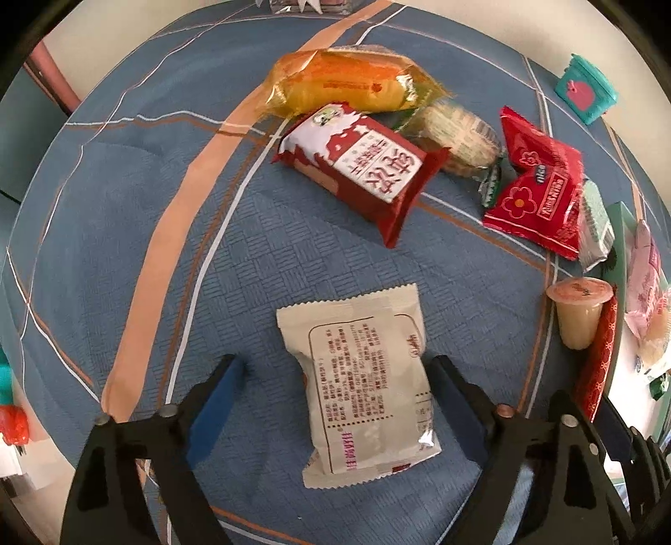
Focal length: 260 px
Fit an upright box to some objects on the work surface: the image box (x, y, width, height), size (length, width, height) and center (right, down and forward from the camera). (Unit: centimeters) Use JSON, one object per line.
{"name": "beige snack packet", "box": [277, 284, 164, 204], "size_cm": [8.1, 6.3, 2.4], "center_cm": [1.3, 4.8, 9.7]}
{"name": "red snack packet", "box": [273, 103, 176, 145], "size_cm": [7.3, 5.8, 2.3], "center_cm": [1.1, -5.5, 12.2]}

